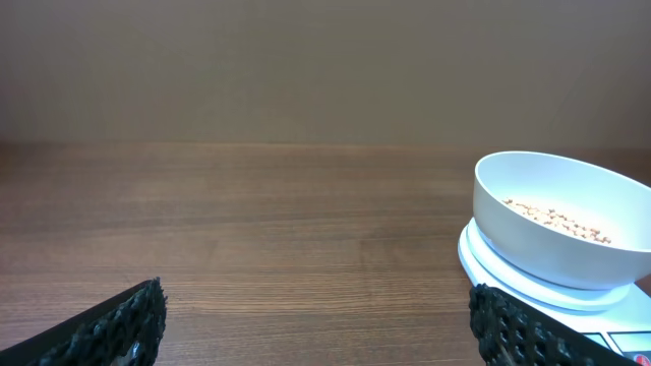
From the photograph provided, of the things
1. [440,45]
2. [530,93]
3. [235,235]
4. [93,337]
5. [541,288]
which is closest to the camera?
[93,337]

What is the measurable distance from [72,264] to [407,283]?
0.337 meters

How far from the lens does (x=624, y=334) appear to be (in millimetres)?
263

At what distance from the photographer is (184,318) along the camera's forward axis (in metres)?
0.282

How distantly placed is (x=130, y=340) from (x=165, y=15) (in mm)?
547

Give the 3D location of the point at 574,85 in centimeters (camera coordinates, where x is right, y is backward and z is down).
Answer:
(45.3, -59.8, -17.9)

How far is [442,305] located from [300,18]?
1.476 feet

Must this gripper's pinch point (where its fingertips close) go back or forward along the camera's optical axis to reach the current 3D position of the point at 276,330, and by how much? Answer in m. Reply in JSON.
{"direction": "forward", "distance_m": 0.181}

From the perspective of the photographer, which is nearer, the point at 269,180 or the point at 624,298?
the point at 624,298

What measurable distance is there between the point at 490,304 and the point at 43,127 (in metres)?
0.736

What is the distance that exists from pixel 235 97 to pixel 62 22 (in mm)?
268

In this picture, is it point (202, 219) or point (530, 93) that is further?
point (530, 93)

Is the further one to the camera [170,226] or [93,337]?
[170,226]

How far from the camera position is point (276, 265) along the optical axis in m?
0.342

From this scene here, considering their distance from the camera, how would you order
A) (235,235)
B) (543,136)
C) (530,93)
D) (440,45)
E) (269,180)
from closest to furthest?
(235,235) → (269,180) → (440,45) → (530,93) → (543,136)

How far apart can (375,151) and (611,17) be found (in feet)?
1.454

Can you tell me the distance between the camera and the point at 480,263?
1.050ft

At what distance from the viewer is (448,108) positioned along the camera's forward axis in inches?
23.80

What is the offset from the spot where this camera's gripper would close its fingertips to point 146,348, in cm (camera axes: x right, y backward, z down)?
(-4.6, 0.9, 1.0)

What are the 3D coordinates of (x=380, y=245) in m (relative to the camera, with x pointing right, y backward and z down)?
(0.062, -0.378, 0.071)

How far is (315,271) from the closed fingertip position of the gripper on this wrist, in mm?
248

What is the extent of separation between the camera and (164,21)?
501mm

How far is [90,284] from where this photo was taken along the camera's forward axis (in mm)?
308

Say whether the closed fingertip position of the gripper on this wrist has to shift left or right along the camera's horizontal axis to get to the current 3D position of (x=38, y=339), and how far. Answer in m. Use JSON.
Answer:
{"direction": "left", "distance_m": 0.052}

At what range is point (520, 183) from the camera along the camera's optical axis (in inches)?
14.86

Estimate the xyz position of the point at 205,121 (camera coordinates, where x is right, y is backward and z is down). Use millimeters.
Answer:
(-216, -588, -111)

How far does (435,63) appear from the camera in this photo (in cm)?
56.1
